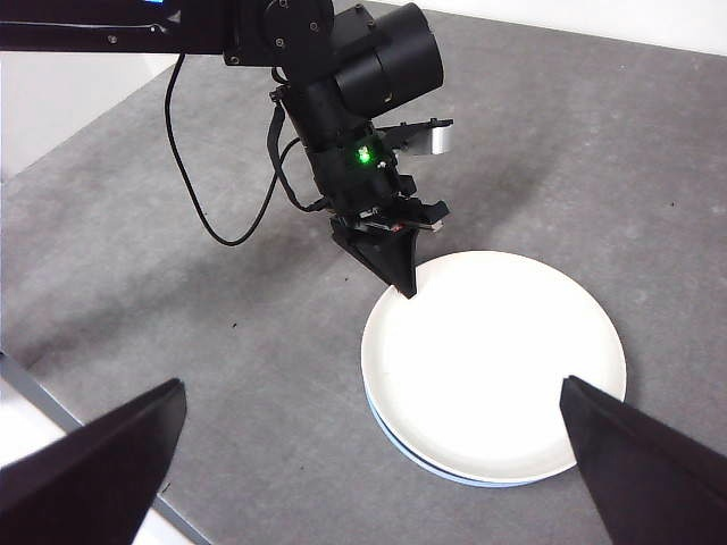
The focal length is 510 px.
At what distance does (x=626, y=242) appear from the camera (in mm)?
503

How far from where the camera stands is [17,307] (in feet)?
1.89

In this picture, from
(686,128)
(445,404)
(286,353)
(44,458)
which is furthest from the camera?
(686,128)

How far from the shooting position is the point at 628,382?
1.367 feet

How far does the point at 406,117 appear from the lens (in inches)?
26.97

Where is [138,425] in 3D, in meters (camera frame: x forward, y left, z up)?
(0.101, 0.046, -0.030)

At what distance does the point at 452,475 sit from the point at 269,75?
2.179 feet

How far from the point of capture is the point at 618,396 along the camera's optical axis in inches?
15.17

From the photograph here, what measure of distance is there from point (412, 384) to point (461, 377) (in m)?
0.04

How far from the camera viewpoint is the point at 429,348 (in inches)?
17.84

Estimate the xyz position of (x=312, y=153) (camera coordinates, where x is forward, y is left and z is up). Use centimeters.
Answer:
(39.1, 4.6, 9.0)

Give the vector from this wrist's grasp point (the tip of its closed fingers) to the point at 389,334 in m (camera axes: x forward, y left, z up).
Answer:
(0.335, -0.014, -0.027)

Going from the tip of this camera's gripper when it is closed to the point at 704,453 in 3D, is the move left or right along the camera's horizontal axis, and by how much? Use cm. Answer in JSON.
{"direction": "right", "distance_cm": 5.4}

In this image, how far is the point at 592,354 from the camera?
1.362 ft

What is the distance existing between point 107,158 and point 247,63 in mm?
500

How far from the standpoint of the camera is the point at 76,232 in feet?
2.11

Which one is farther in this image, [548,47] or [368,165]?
[548,47]

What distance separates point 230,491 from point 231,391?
0.09 metres

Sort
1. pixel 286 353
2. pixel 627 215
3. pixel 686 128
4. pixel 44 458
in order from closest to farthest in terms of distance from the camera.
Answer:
pixel 44 458 < pixel 286 353 < pixel 627 215 < pixel 686 128

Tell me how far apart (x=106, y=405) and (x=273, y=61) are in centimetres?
35.2

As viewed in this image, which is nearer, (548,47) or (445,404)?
(445,404)

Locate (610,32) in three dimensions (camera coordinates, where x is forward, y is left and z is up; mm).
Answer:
(727, -336, 338)

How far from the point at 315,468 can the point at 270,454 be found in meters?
0.04

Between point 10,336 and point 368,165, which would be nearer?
point 368,165

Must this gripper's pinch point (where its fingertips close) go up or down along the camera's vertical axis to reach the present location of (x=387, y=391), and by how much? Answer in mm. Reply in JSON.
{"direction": "down", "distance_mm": 72}

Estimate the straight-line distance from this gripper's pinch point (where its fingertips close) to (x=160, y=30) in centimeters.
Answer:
26.7

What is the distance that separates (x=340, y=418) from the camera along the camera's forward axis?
436mm
